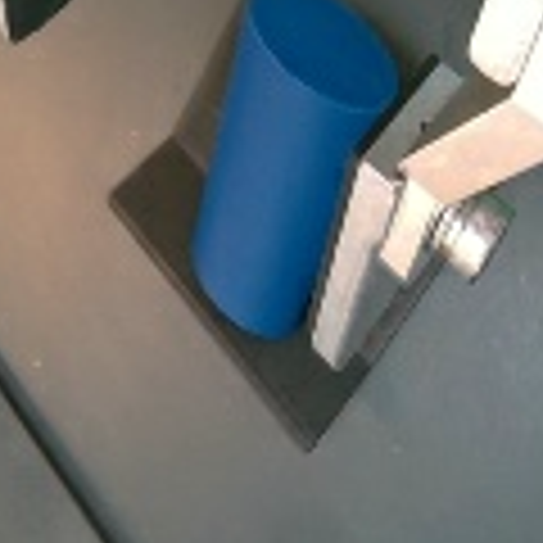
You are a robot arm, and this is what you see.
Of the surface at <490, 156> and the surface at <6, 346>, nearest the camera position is the surface at <490, 156>.
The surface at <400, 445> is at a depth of 31 cm.
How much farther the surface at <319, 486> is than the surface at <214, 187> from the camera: 6 cm.
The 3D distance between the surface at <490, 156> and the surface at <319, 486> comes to 23 cm.
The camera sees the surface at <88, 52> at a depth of 35 cm.
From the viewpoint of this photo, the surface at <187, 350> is 34 cm away.
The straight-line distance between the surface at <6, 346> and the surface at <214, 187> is 18 cm.
